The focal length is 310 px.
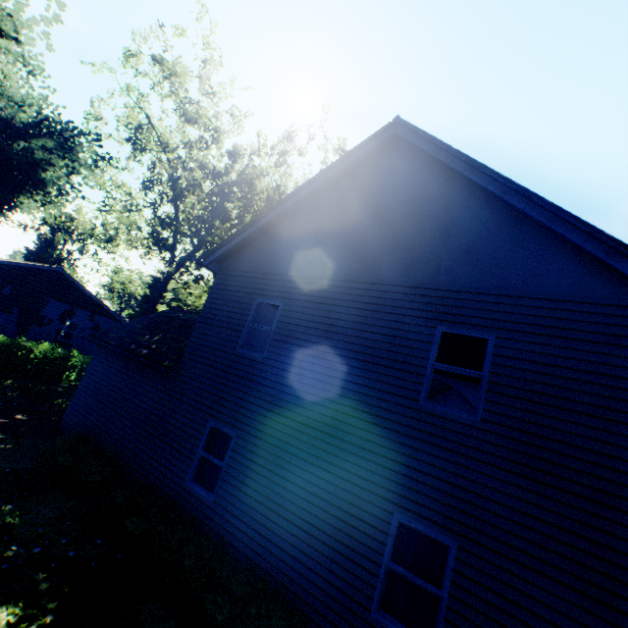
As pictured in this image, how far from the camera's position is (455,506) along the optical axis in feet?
16.9

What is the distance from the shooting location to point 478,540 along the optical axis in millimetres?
4859

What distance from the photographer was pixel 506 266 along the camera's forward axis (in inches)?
241

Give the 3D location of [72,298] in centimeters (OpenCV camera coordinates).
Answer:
(-1771, -111, 2298)

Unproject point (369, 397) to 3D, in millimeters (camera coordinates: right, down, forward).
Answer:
(1141, 1726, 6461)

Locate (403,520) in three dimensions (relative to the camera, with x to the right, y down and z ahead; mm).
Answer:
(1546, 3556, 5406)

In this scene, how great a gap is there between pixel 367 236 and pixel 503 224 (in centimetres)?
296

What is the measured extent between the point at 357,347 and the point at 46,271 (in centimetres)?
2447

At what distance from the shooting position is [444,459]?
214 inches

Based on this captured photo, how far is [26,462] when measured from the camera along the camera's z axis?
8.39 metres

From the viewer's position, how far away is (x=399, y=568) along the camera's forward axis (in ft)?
17.0

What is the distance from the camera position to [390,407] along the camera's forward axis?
6195 millimetres

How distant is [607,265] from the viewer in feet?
16.3

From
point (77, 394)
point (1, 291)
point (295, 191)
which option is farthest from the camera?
point (1, 291)

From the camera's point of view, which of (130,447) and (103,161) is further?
(103,161)

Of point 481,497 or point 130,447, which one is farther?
point 130,447

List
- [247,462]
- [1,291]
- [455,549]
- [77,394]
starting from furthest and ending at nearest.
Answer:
[1,291]
[77,394]
[247,462]
[455,549]

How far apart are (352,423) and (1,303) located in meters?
24.8

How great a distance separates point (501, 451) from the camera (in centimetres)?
511

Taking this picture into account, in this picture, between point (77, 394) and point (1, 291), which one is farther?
point (1, 291)

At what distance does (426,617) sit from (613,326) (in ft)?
18.3

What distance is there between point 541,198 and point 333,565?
300 inches

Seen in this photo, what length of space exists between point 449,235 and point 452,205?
804 millimetres
